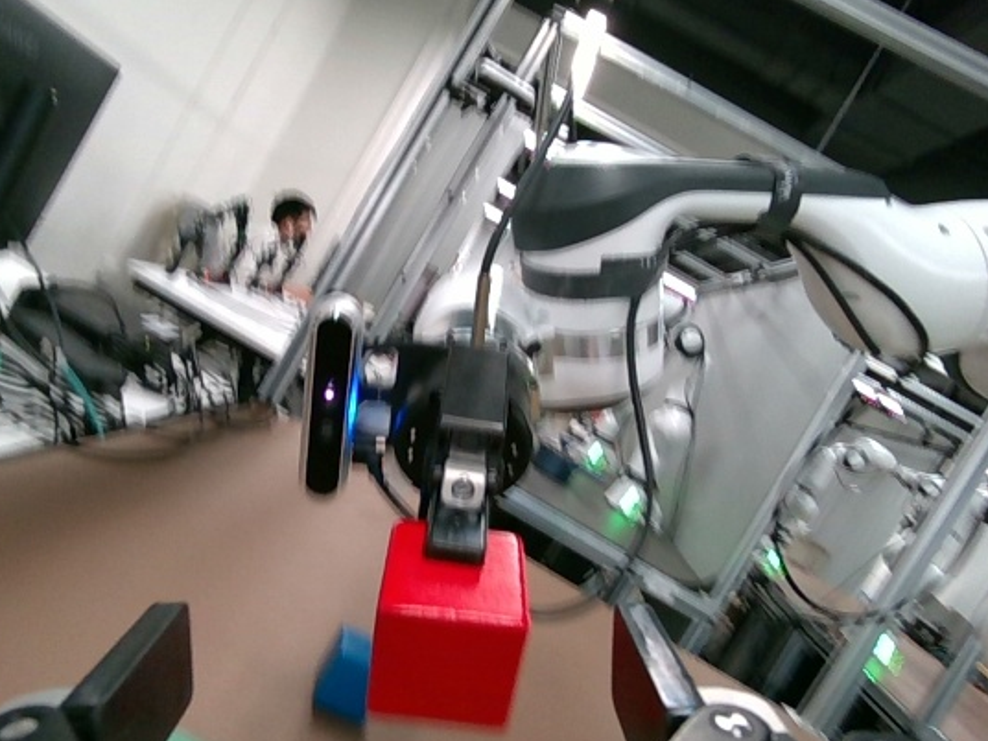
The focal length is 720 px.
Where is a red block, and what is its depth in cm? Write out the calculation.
Pixel: (454, 620)
Opposite edges: (441, 719), (459, 562)
Size in the image = sqrt((459 - 441)**2 + (719 - 562)**2) = 158 px
Real size ~ 6.3 cm
Depth = focal length * real size / size in the image = 720 * 6.3 / 158 = 28.7 cm
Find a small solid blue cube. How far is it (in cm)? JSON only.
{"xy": [340, 693], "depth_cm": 61.3}
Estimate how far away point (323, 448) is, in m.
0.37
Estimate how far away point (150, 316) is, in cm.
131.7
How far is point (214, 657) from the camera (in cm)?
59.4
